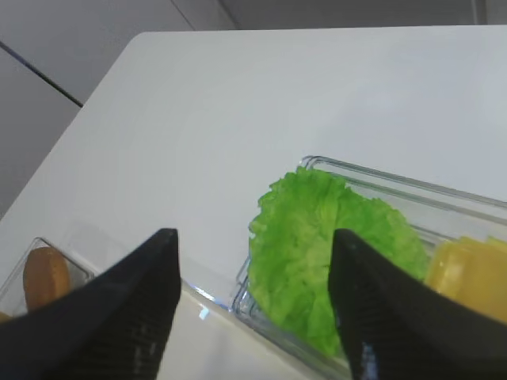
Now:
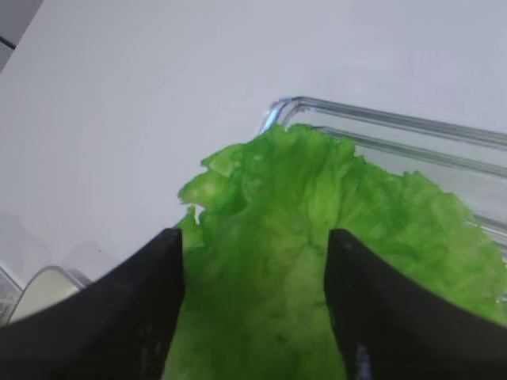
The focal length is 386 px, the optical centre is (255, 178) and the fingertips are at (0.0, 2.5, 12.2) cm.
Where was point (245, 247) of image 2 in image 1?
[283, 228]
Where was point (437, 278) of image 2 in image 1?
[389, 251]
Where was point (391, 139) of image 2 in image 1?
[365, 180]
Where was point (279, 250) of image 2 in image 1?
[302, 233]
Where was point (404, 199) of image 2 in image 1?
[372, 211]
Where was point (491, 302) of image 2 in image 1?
[413, 264]
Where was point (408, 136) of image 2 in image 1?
[375, 179]
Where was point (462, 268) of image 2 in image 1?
[401, 247]
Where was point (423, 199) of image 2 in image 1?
[382, 212]
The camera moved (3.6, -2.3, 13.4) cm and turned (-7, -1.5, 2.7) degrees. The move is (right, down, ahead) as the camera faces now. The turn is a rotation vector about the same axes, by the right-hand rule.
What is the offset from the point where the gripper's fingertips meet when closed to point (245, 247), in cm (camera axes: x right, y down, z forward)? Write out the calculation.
Match in image 1: (283, 228)
Lens distortion: small
Corrected for the turn = (283, 228) rotated by (7, 1.5, -2.7) degrees = (294, 179)
Shift in y = 179 - 247 = -68 px
Pixels from centre = 179 - 178 = 1 px
Depth = (focal length * move down - pixels from centre * move ahead) / shift = (386 * (-2.3) - 1 * 13.4) / (-68) = (-887.8 - 13.4) / (-68) = -901.2 / (-68) = 13.3 cm
Right of the camera = (x - centre x) * depth / focal length = (245 - 255) * 13.3 / 386 = -0.3 cm
Down from the camera = (y - centre y) * depth / focal length = (247 - 178) * 13.3 / 386 = 2.4 cm
Offset = (right, down, depth) - fingertips = (-0.3, 2.4, 13.3) - (0.0, 2.5, 12.2) = (-0.3, -0.1, 1.1) cm
Between the fingers? maybe
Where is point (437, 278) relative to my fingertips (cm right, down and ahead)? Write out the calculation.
Match in image 1: (389, 251)
Lens distortion: small
Corrected for the turn = (389, 251) rotated by (7, 1.5, -2.7) degrees = (401, 197)
Shift in y = 197 - 278 = -81 px
Pixels from centre = 197 - 178 = 19 px
Depth = (focal length * move down - pixels from centre * move ahead) / shift = (386 * (-2.3) - 19 * 13.4) / (-81) = (-887.8 - 254.6) / (-81) = -1142.4 / (-81) = 14.1 cm
Right of the camera = (x - centre x) * depth / focal length = (437 - 255) * 14.1 / 386 = 6.6 cm
Down from the camera = (y - centre y) * depth / focal length = (278 - 178) * 14.1 / 386 = 3.7 cm
Offset = (right, down, depth) - fingertips = (6.6, 3.7, 14.1) - (0.0, 2.5, 12.2) = (6.6, 1.2, 1.9) cm
Between the fingers? no
